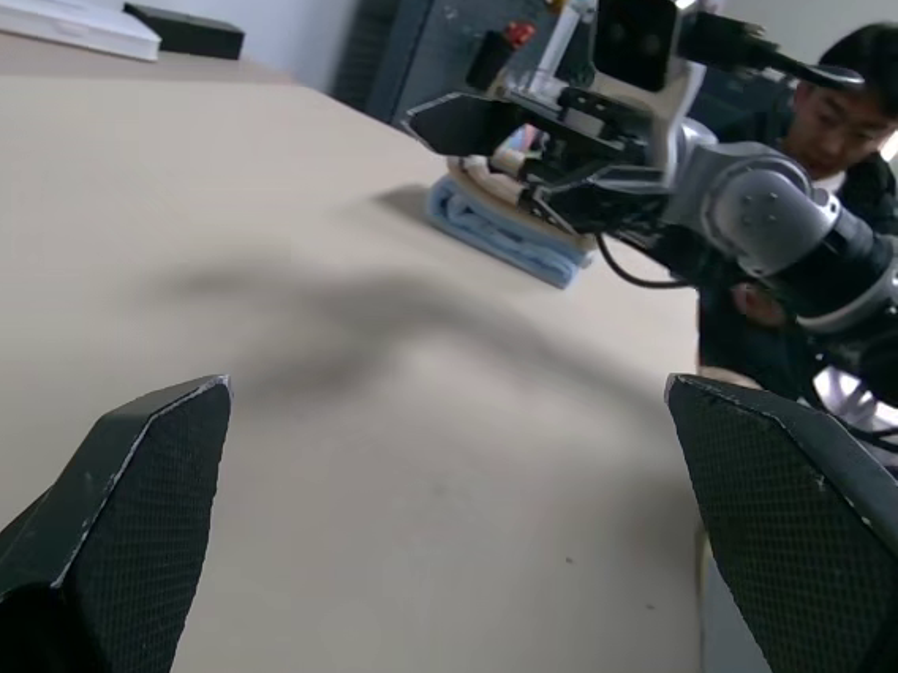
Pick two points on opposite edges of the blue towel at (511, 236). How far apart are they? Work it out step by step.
Real size: about 14.6 cm
Opposite edges: (429, 195), (578, 271)
Apparent size = sqrt((578 - 429)^2 + (271 - 195)^2) = 167 px
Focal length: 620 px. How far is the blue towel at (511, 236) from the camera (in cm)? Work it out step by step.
Distance = focal length * real size / apparent size = 620 * 14.6 / 167 = 54.2 cm
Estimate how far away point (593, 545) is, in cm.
26.3
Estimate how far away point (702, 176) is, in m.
0.328
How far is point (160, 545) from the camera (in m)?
0.074
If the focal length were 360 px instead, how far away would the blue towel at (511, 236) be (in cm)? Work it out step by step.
Distance = focal length * real size / apparent size = 360 * 14.6 / 167 = 31.5 cm
